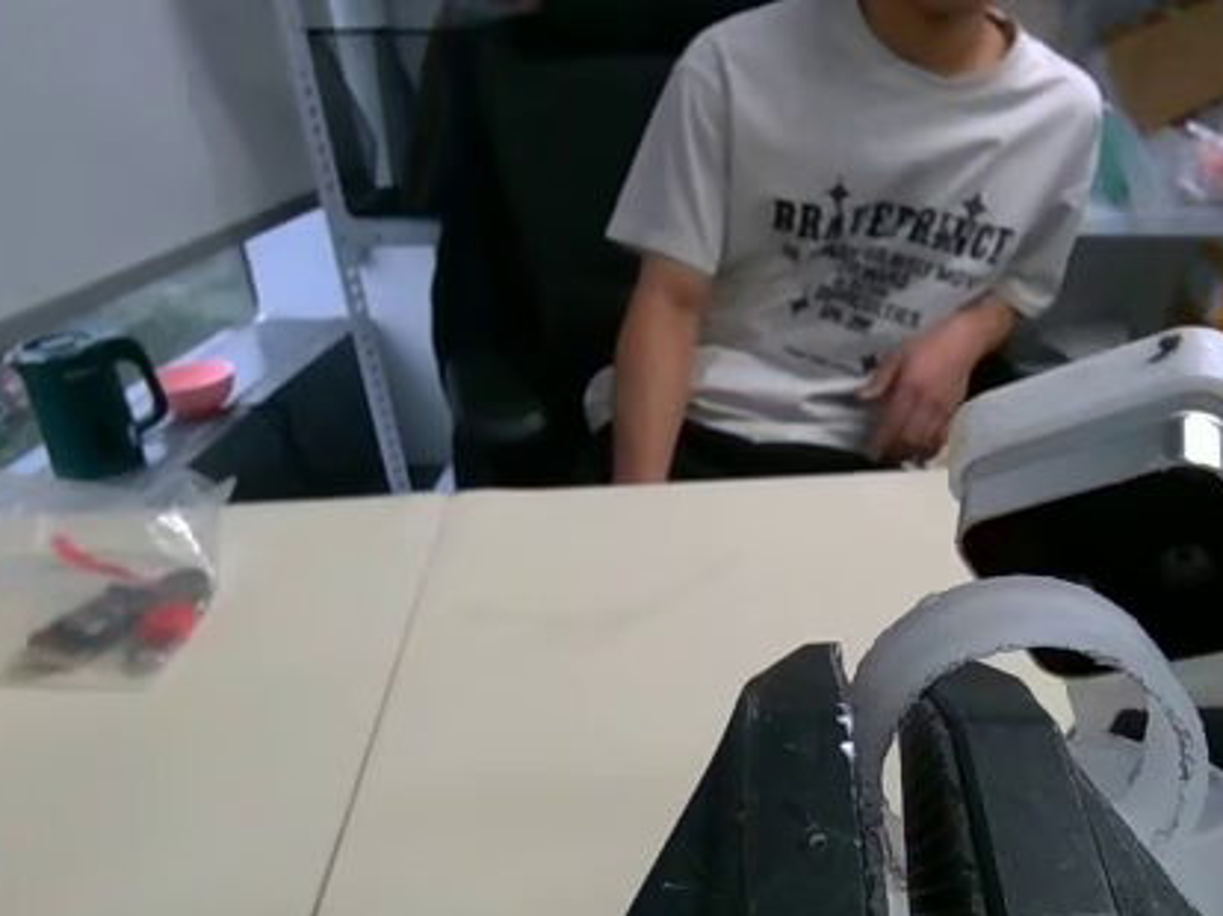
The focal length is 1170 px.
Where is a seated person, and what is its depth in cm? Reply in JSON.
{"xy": [855, 211], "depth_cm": 109.6}
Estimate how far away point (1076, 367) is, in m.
0.179
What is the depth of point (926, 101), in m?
1.062
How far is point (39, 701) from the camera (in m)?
0.518
